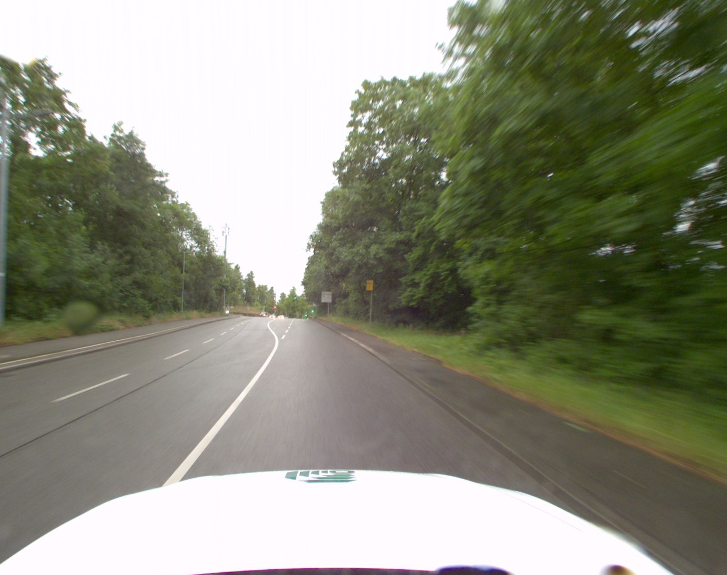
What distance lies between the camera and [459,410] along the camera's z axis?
20.1 ft

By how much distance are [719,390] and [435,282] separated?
16998 mm

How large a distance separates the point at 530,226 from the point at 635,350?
9.74 ft

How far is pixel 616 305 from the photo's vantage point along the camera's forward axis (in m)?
9.23

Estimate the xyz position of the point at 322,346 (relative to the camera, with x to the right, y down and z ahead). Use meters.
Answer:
(-1.71, 2.31, 16.70)

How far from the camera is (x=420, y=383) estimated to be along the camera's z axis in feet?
26.8

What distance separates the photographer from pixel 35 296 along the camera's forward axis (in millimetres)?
19423

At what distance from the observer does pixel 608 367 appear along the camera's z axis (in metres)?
8.17

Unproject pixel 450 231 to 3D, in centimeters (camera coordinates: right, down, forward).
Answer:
(194, -126, 1019)

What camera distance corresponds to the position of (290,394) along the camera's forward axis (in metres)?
7.35

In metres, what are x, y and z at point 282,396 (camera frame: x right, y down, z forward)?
(-1.44, 1.89, 7.29)

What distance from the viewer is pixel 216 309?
2981 inches

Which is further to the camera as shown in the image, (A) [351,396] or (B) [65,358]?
(B) [65,358]

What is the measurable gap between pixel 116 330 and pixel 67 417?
19.9 m

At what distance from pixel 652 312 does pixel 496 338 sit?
3.90 meters

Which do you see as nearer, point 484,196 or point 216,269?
point 484,196

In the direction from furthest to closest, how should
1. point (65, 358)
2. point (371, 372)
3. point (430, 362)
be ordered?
point (65, 358) > point (430, 362) > point (371, 372)

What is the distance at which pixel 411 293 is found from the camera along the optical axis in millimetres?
23557

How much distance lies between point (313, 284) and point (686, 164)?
58.8m

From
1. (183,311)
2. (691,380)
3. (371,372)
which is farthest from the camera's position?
(183,311)

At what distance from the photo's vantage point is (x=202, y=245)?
58984 mm

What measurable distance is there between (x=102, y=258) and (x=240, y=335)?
12371 mm

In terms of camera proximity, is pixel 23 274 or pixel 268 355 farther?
pixel 23 274
